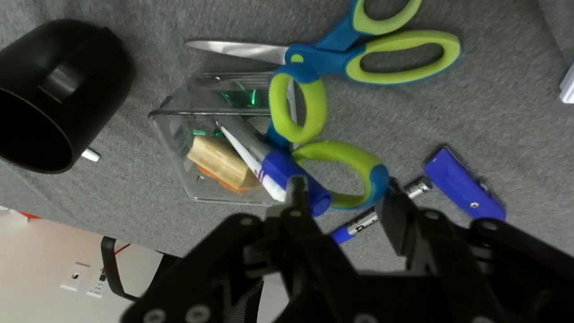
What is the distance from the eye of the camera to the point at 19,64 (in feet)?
0.703

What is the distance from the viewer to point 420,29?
236mm

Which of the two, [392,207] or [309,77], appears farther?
[309,77]

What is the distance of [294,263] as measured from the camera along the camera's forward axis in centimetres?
10.5

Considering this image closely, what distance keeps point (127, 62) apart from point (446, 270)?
0.289 m

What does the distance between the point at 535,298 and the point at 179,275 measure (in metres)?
0.106

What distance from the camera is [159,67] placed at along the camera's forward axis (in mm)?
298

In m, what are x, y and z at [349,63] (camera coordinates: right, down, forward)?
(0.048, -0.076, 0.249)

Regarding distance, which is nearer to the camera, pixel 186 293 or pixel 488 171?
pixel 186 293

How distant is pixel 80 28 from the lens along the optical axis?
25.6 centimetres

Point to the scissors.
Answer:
[328, 150]

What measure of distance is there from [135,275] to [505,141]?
1.807 meters

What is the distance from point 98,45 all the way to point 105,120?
0.202 ft

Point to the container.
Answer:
(176, 152)

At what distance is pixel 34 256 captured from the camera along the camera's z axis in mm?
1644

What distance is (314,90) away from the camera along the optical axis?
0.175 meters

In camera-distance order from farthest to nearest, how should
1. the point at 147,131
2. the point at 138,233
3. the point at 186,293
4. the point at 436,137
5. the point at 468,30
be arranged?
1. the point at 138,233
2. the point at 147,131
3. the point at 436,137
4. the point at 468,30
5. the point at 186,293

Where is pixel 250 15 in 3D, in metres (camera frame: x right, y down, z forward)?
(-0.027, -0.113, 0.251)

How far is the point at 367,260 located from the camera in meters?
0.487
